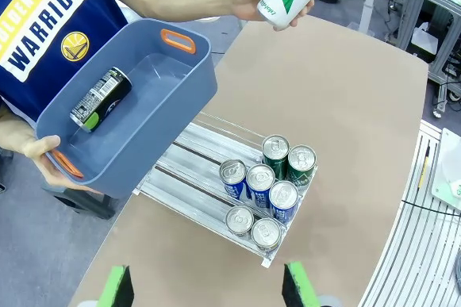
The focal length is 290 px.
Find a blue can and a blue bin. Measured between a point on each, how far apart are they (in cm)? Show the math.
Blue can: pixel (283, 194), depth ≈ 48.2 cm
Blue bin: pixel (165, 59), depth ≈ 50.2 cm
Gap in the image plane ≈ 32.9 cm
Depth gap = 50.2 - 48.2 = 2.0 cm
Distance = √(gap in the image plane² + depth gap²) = √(32.9² + 2.0²) = 33.0 cm
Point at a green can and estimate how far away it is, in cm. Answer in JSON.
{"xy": [274, 146], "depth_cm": 51.6}
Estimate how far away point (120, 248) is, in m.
0.667
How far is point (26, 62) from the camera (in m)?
0.441
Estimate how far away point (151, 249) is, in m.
0.650
